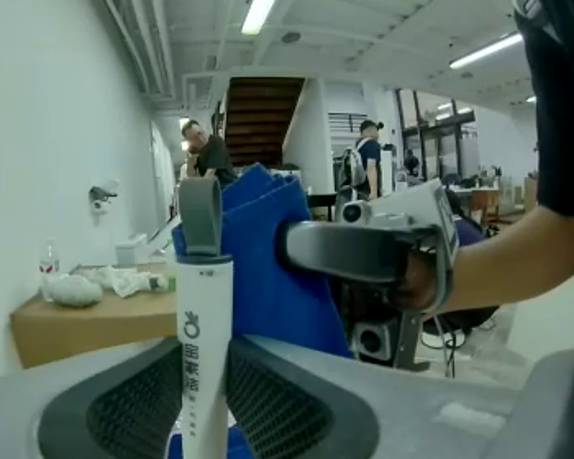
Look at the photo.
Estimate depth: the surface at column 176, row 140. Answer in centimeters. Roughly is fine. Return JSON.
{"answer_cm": 417}
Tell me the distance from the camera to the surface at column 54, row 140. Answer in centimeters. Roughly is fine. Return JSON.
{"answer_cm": 78}
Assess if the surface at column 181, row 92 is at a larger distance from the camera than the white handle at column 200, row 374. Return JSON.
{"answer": true}
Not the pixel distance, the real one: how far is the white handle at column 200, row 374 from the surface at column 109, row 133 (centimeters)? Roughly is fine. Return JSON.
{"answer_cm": 216}
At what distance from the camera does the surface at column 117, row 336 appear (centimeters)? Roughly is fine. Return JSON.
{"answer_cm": 57}
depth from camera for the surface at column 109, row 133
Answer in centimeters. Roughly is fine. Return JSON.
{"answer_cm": 155}
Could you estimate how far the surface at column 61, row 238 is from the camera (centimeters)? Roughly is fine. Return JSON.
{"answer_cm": 82}
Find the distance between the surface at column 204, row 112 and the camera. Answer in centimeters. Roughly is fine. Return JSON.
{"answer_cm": 405}
